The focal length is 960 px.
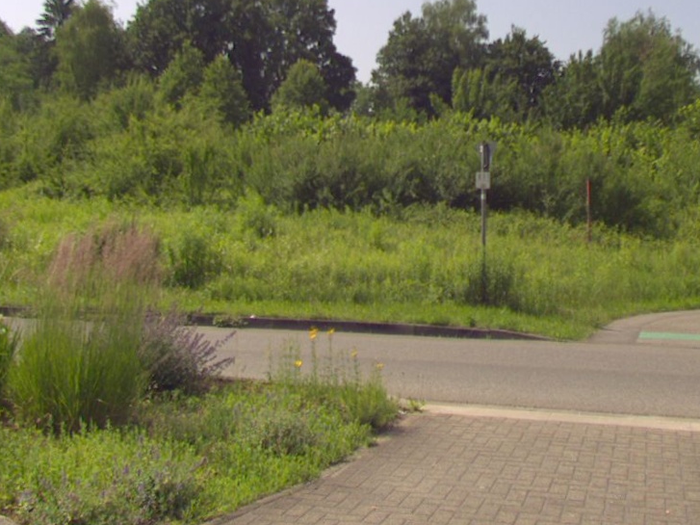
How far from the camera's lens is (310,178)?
26.0 metres

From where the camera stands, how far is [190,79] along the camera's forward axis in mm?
78003

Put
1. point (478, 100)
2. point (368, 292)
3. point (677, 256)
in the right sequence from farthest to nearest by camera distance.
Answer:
1. point (478, 100)
2. point (677, 256)
3. point (368, 292)

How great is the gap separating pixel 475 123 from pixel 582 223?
33.2 ft

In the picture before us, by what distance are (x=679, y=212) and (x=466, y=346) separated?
16769mm

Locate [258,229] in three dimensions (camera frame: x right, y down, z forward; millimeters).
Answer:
(-2037, -710, 21373)

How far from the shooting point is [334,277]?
51.0ft

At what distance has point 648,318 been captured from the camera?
1600cm

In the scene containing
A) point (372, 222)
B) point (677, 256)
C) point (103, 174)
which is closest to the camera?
point (677, 256)

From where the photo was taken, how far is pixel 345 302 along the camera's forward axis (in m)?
14.8

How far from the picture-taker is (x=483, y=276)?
572 inches

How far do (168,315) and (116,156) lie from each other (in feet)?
75.8

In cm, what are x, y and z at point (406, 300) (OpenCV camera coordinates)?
(86, 54, 1452)

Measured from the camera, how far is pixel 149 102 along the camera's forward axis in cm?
3544

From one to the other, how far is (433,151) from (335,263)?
37.9 feet

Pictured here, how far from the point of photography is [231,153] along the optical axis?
31083 millimetres

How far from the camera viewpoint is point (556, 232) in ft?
78.1

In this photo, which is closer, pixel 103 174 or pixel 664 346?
pixel 664 346

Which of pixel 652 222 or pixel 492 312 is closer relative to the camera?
pixel 492 312

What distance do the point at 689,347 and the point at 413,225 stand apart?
12876 mm

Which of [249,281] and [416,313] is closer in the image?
[416,313]

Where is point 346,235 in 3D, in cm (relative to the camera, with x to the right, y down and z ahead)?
(-8, -59, 2173)

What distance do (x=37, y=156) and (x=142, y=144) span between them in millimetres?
5830
